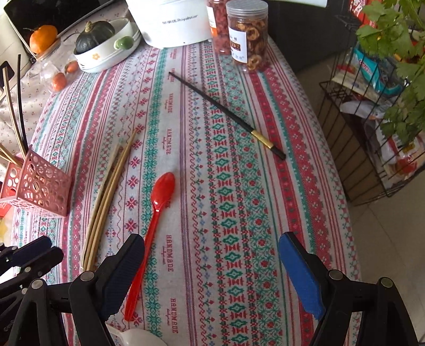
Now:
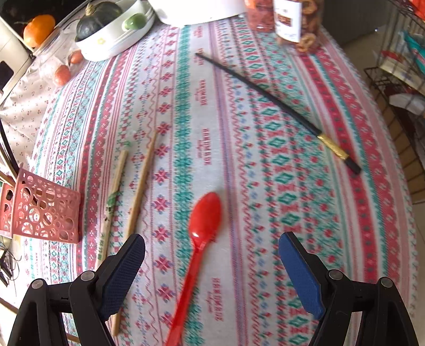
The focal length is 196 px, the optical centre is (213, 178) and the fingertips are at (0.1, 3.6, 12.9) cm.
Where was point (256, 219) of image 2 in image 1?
[199, 190]
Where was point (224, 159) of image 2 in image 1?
[180, 150]
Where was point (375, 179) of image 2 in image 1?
[299, 162]
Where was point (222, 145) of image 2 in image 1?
[180, 140]
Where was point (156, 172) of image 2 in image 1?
[131, 160]
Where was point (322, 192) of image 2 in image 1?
[251, 171]
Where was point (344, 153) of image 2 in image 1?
[271, 143]
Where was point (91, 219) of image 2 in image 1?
[78, 197]
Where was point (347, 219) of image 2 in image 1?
[272, 192]
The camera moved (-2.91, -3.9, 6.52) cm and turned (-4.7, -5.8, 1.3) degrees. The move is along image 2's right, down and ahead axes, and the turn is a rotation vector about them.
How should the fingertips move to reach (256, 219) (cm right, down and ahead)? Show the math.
In image 1: (199, 190)
Lens distortion: small
Corrected for the turn = (199, 190) rotated by (4.7, 5.8, -1.3) degrees = (219, 174)
Disparity in y = 174 - 219 = -45 px
Pixels from centre = 174 - 178 = -4 px
Depth = (focal length · move down - pixels from centre · move ahead) / disparity = (196 · (-3.9) - (-4) · 6.52) / (-45) = (-764.4 - (-26.08)) / (-45) = -738.32 / (-45) = 16.4 cm
Right of the camera = (x - centre x) · depth / focal length = (256 - 213) · 16.4 / 196 = 3.6 cm
Down from the camera = (y - centre y) · depth / focal length = (219 - 178) · 16.4 / 196 = 3.4 cm
From the fingertips = (right, down, depth) - fingertips = (3.6, 3.4, 16.4) - (0.1, 3.6, 12.9) = (3.5, -0.2, 3.5) cm
If I closed now, would that point be between the fingertips? no
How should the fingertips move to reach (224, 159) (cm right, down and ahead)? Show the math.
In image 1: (180, 150)
Lens distortion: small
Corrected for the turn = (180, 150) rotated by (4.7, 5.8, -1.3) degrees = (199, 134)
Disparity in x = 199 - 224 = -25 px
Pixels from centre = 199 - 213 = -14 px
Depth = (focal length · move right - pixels from centre · move ahead) / disparity = (196 · (-2.91) - (-14) · 6.52) / (-25) = (-570.36 - (-91.28)) / (-25) = -479.08 / (-25) = 19.2 cm
Right of the camera = (x - centre x) · depth / focal length = (224 - 213) · 19.2 / 196 = 1.1 cm
Down from the camera = (y - centre y) · depth / focal length = (159 - 178) · 19.2 / 196 = -1.9 cm
From the fingertips = (right, down, depth) - fingertips = (1.1, -1.9, 19.2) - (0.1, 3.6, 12.9) = (1.0, -5.5, 6.3) cm
If I closed now, would that point be between the fingertips? no
